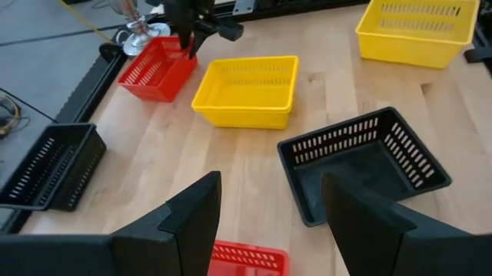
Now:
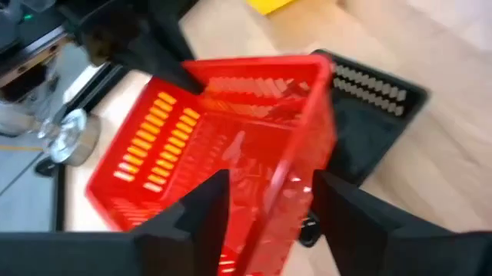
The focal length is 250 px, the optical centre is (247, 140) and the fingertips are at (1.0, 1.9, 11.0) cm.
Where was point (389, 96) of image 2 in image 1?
[420, 170]
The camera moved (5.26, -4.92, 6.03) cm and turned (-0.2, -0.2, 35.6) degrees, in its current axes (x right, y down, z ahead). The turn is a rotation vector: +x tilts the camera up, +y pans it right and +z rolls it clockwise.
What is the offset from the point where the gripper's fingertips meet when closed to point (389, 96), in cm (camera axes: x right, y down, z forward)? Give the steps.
In image 1: (420, 170)
Lens distortion: small
Without the rotation = (420, 170) rotated by (0.2, 0.2, -35.6) degrees = (406, 62)
Disparity in y = 62 - 96 = -34 px
Pixels from centre = 62 - 140 = -78 px
Depth = (focal length * move down - pixels from centre * move ahead) / disparity = (250 * (-4.92) - (-78) * 6.03) / (-34) = (-1230 - (-470.34)) / (-34) = -759.66 / (-34) = 22.3 cm
Right of the camera = (x - centre x) * depth / focal length = (389 - 247) * 22.3 / 250 = 12.7 cm
Down from the camera = (y - centre y) * depth / focal length = (96 - 140) * 22.3 / 250 = -3.9 cm
From the fingertips = (right, down, depth) - fingertips = (12.7, -3.9, 22.3) - (1.0, 1.9, 11.0) = (11.7, -5.8, 11.3) cm
Is that point where the fingertips would close? no
